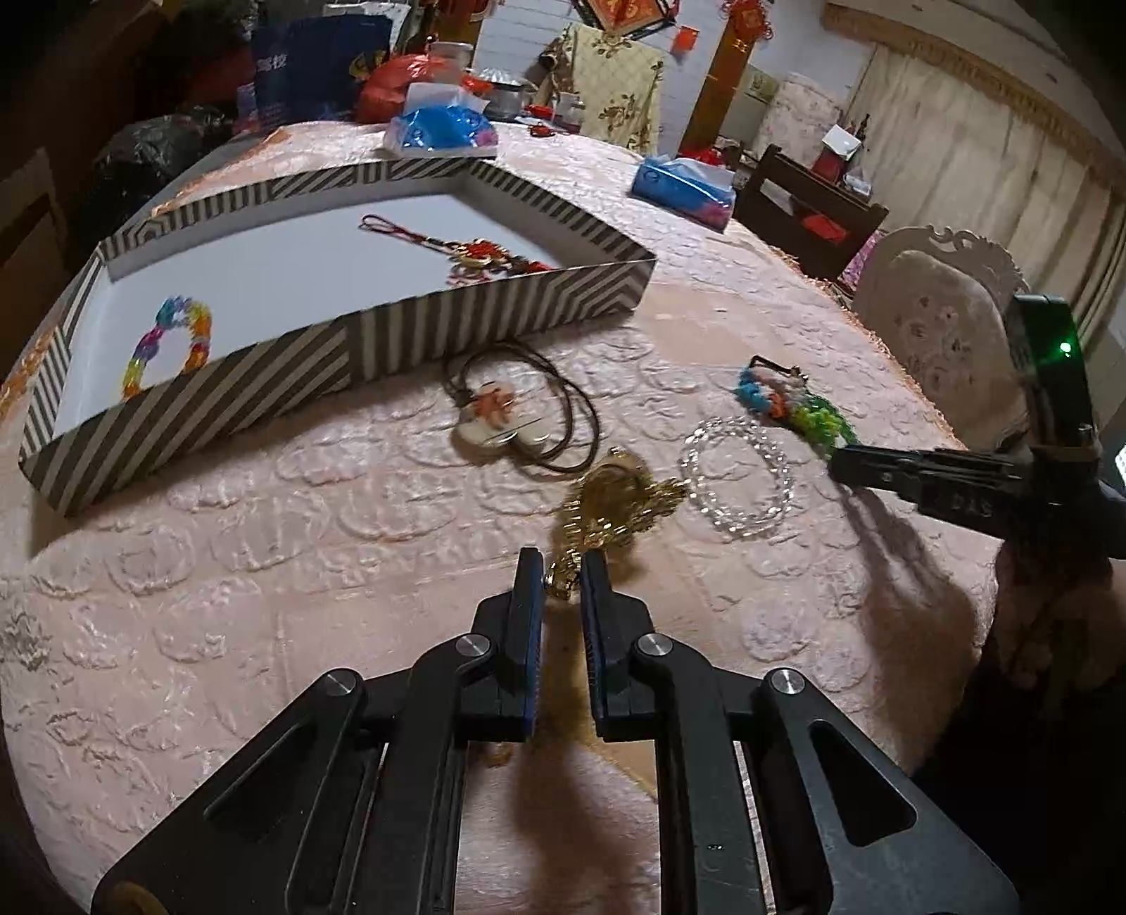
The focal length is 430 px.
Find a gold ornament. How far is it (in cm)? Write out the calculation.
Pixel: (619, 500)
Opposite edges: (571, 491), (626, 545)
Size in pixels = √((626 - 571)² + (545 - 491)²) = 77 px
True size ≈ 2.7 cm
Depth = focal length × true size / size in pixels = 430 × 2.7 / 77 = 15.1 cm
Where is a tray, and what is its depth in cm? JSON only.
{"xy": [318, 306], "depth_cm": 19.1}
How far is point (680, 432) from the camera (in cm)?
19.5
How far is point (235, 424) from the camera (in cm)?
13.2
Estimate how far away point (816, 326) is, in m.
0.354
